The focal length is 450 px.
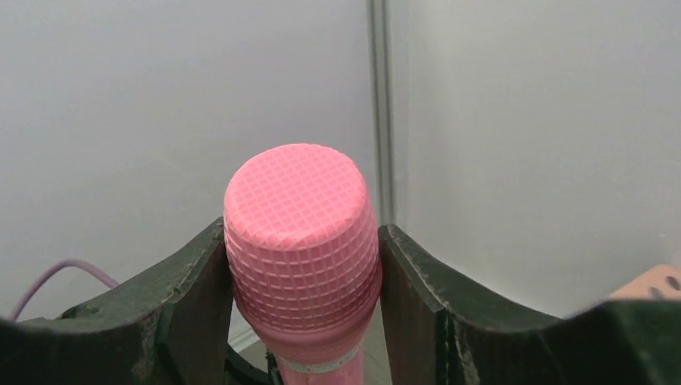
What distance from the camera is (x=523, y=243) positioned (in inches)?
30.25

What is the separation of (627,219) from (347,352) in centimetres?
61.1

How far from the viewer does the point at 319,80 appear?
2.541 feet

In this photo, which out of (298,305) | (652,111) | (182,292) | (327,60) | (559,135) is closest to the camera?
(182,292)

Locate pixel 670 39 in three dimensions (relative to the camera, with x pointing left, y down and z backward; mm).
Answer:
(-367, -171, -505)

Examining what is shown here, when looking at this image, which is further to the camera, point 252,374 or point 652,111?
point 652,111

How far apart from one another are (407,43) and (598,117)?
1.114 ft

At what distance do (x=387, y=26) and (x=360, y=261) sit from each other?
2.474 feet

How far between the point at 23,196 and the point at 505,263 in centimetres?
76.2

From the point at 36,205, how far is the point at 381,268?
0.595 meters

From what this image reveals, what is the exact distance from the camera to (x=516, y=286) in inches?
32.07

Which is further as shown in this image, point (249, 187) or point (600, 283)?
point (600, 283)

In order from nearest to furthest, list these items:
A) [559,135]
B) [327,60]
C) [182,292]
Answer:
[182,292] → [559,135] → [327,60]

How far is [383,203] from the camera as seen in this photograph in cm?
99.6

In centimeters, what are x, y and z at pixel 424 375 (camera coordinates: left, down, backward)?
(-1.7, 3.7, -9.3)

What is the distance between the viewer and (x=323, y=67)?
76.9cm

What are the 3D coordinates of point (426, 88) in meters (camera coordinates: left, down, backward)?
(-0.154, -0.186, -0.799)

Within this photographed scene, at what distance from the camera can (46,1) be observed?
489 millimetres

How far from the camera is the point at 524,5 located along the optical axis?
611 mm

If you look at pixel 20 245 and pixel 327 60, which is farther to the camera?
pixel 327 60

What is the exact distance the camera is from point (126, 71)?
1.877 ft

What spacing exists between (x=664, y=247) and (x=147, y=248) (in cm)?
72.9

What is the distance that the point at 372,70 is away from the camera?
0.839 metres
